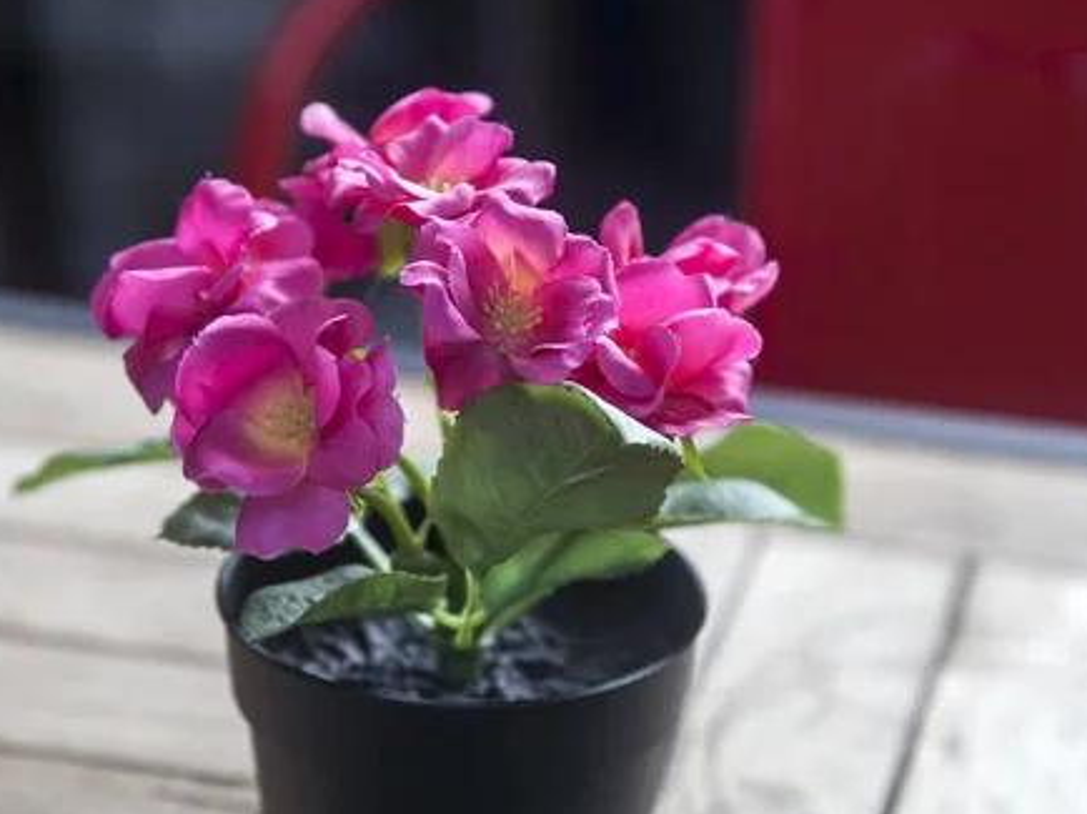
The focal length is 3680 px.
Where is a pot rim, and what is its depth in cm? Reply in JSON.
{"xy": [457, 707], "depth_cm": 74.4}
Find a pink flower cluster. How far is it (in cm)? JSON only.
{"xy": [469, 281], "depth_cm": 70.5}
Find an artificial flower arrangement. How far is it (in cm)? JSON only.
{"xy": [449, 542], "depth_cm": 73.7}
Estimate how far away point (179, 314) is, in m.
0.723
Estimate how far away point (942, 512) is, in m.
1.014
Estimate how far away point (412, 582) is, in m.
0.739
